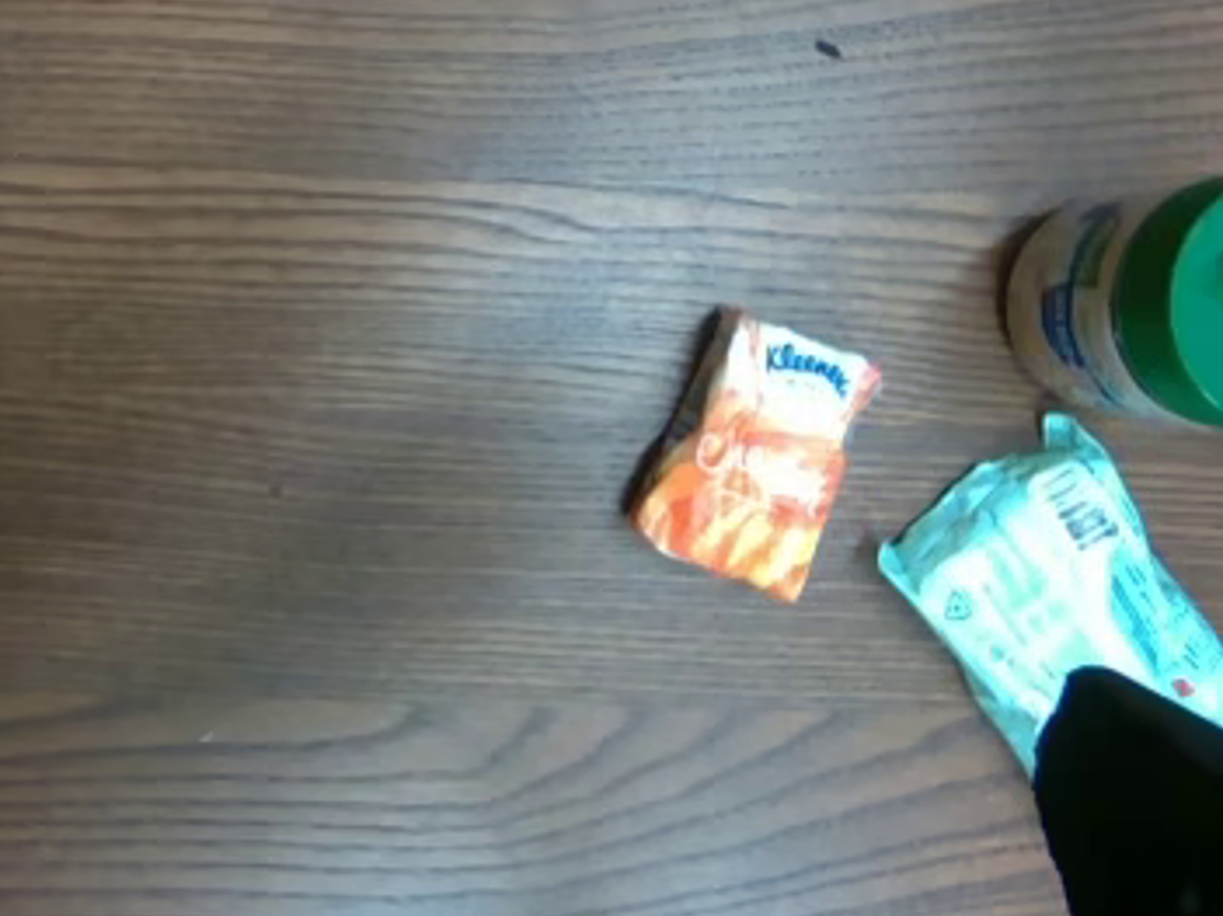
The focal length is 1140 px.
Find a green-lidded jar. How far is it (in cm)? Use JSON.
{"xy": [1214, 297], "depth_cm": 27.6}
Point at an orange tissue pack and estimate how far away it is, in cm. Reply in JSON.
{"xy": [743, 475], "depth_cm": 32.6}
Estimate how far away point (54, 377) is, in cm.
34.8
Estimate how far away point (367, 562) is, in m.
0.353
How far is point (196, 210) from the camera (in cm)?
34.9
